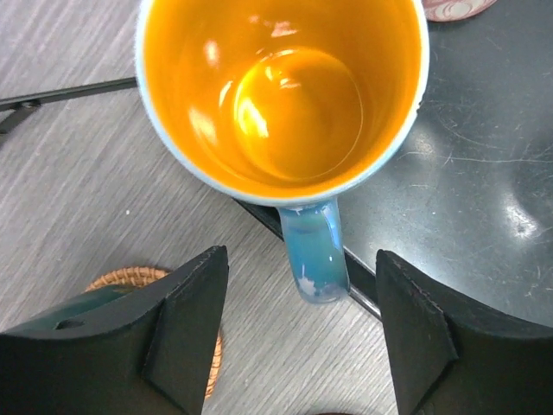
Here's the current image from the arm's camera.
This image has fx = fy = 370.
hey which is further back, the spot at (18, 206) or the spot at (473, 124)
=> the spot at (18, 206)
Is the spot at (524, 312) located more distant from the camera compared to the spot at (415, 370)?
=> yes
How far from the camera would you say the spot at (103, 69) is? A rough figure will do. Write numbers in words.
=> twenty-three centimetres
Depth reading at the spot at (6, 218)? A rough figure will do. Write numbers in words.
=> twenty-four centimetres
